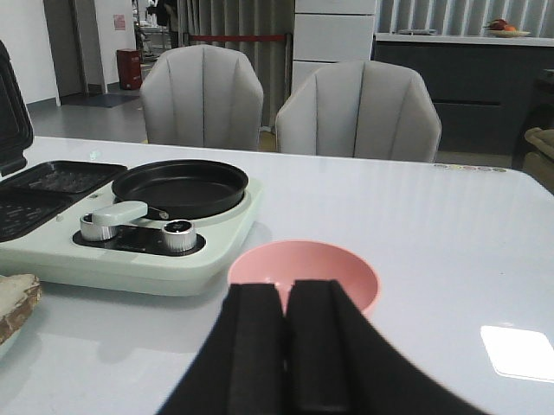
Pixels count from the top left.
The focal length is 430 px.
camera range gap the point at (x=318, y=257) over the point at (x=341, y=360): 34.3 centimeters
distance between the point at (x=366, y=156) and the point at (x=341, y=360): 128.0 centimeters
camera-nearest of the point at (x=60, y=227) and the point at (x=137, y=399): The point at (x=137, y=399)
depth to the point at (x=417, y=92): 122.8 centimeters
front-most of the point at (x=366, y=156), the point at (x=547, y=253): The point at (x=547, y=253)
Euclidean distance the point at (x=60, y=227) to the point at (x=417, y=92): 105.9 centimeters
